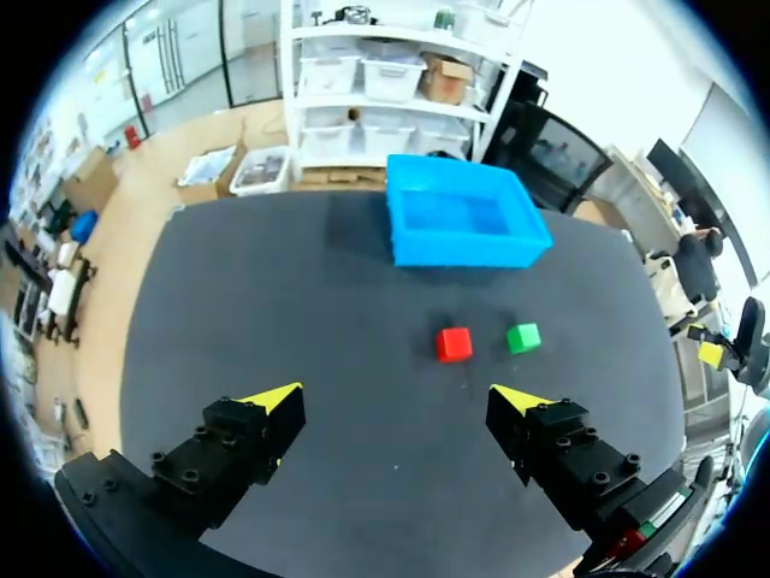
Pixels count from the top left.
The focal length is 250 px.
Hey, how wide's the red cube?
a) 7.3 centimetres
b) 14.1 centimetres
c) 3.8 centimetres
c)

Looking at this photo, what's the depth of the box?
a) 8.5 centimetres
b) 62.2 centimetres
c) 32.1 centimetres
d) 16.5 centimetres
c)

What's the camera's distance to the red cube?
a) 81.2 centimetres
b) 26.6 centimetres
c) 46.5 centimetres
b)

